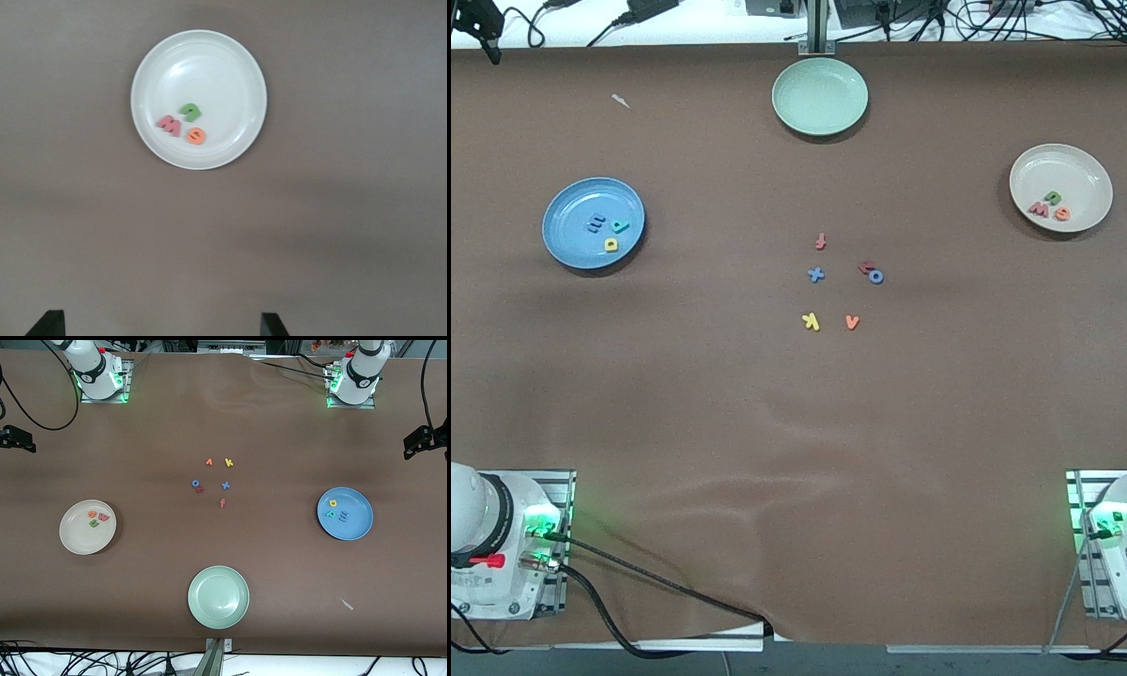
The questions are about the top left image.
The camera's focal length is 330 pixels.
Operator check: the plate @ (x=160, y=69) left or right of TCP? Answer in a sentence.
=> To line up with the plate @ (x=160, y=69), the gripper must shift left.
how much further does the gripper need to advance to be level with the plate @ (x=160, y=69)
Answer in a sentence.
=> The forward offset of the plate @ (x=160, y=69) from the gripper's fingertips along the gripper's pointing direction is 35.5 cm.
